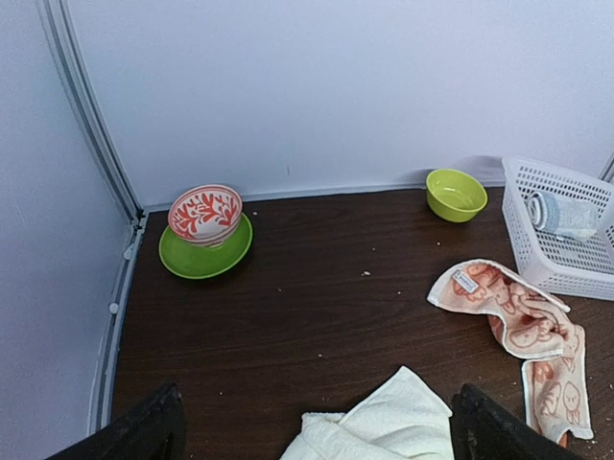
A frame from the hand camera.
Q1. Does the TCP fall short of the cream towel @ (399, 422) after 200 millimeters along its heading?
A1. no

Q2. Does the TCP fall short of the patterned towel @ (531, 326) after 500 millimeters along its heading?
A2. no

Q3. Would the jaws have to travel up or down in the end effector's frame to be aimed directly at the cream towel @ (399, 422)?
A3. down

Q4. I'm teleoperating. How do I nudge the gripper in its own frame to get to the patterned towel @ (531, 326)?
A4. right: 286 millimeters, down: 165 millimeters, forward: 215 millimeters

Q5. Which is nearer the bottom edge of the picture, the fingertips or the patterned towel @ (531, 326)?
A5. the fingertips

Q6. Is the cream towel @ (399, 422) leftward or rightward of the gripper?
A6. right

